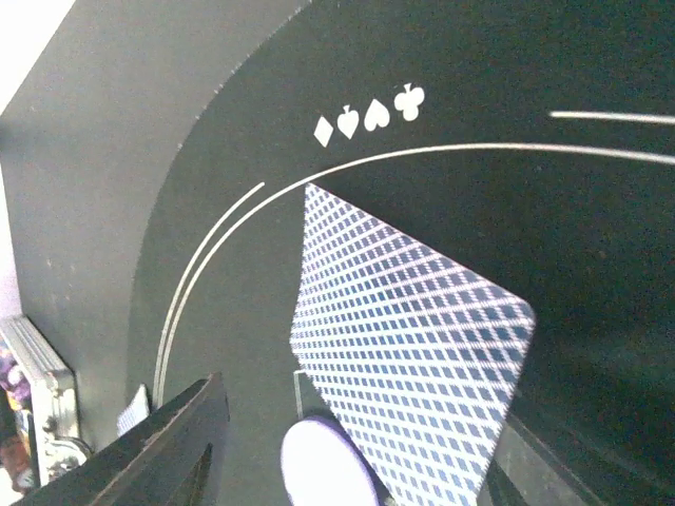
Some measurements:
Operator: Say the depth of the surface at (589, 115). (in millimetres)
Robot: 81 millimetres.
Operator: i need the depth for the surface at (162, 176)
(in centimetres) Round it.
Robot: 21 centimetres.
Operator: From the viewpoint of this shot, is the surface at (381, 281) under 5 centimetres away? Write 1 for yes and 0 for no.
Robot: 0
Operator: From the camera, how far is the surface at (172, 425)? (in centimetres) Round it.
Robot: 7 centimetres.
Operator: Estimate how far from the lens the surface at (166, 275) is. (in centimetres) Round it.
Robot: 22 centimetres.
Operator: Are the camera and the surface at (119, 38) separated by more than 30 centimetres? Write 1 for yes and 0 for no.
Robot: 0
